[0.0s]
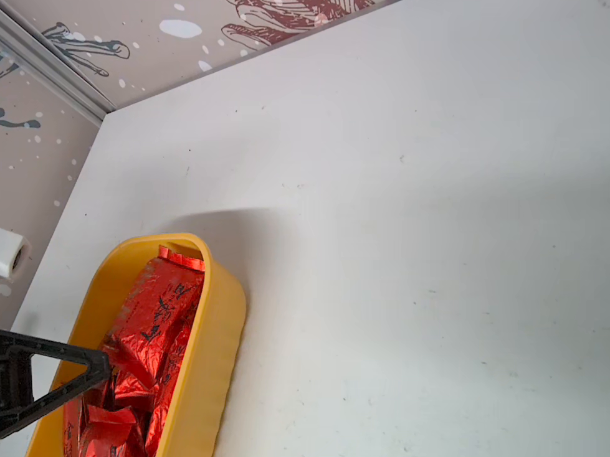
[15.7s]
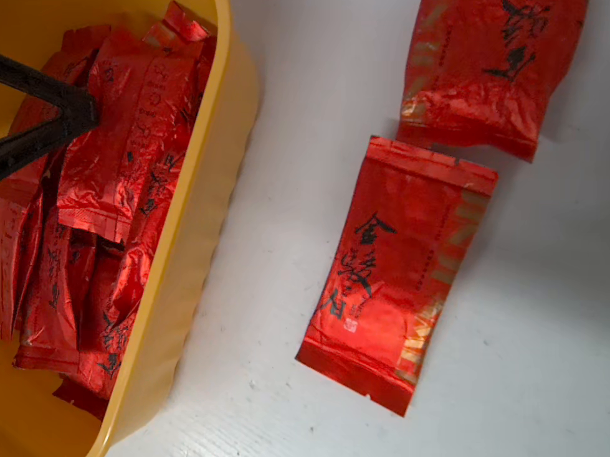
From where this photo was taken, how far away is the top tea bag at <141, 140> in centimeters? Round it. Somewhere near 20 centimetres.
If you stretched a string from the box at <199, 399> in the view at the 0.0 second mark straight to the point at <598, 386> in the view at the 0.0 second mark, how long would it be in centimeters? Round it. I'd say 22 centimetres.
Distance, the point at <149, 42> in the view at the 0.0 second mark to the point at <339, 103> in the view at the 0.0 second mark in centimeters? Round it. I'd say 36 centimetres.
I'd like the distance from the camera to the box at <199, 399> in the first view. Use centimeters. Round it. I'd estimate 28 centimetres.
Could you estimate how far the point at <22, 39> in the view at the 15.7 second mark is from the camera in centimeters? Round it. Somewhere near 23 centimetres.
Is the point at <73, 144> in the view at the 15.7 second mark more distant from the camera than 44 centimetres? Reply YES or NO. NO.
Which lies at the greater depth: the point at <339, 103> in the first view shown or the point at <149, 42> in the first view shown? The point at <149, 42> in the first view shown sits farther back.
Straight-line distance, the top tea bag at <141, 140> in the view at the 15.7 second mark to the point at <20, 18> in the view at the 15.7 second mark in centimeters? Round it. About 12 centimetres, straight-line.
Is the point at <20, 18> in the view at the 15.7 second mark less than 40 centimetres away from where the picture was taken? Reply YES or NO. YES.
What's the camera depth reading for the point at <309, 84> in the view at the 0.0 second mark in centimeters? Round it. Close to 45 centimetres.
